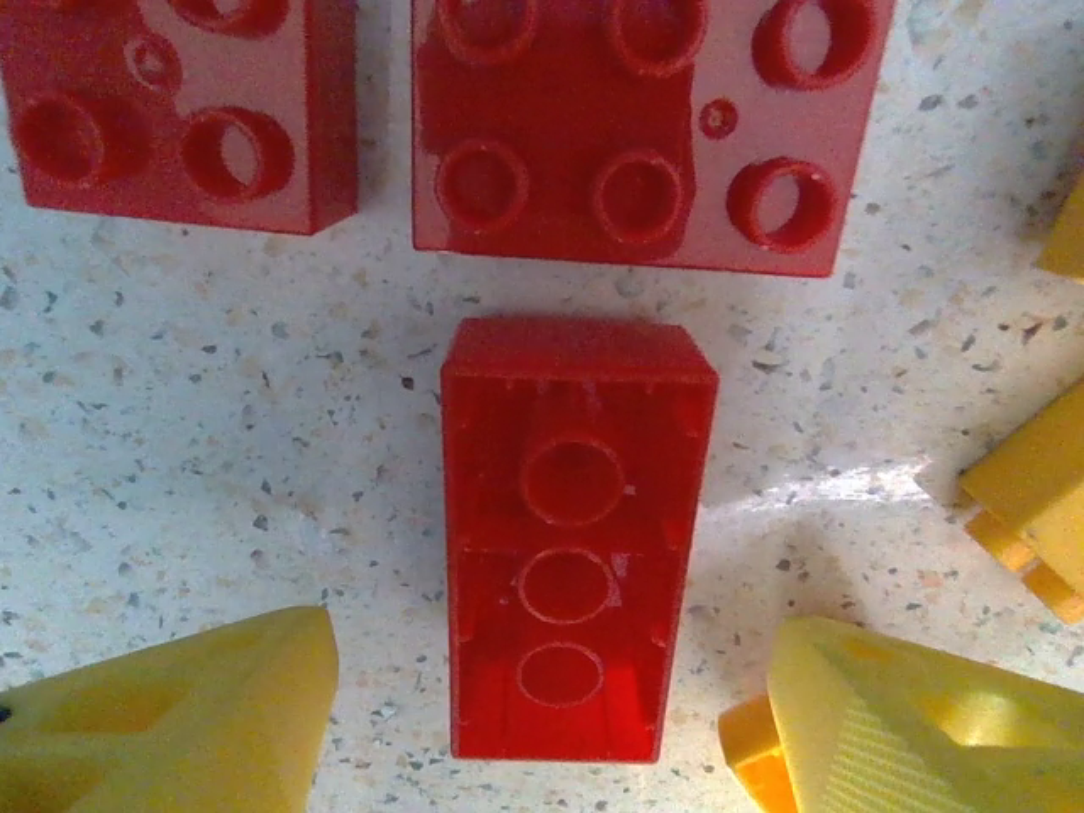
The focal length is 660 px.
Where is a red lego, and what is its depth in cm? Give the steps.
Location: (578, 419)
Edge pixels: (447, 536), (689, 542)
Span in pixels = √((689 − 447)² + (542 − 536)²) = 242 px
Physical span ≈ 3.0 cm
Distance = focal length × physical span ÷ span in pixels = 660 × 3.0 ÷ 242 = 8.2 cm
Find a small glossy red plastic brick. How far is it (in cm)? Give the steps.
Location: (683, 134)
Edge pixels: (414, 138), (861, 138)
Span in pixels = 861 − 414 = 447 px
Physical span ≈ 4.7 cm
Distance = focal length × physical span ÷ span in pixels = 660 × 4.7 ÷ 447 = 6.9 cm
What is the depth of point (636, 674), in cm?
9.1
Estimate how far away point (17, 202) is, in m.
0.089
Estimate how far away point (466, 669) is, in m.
0.090
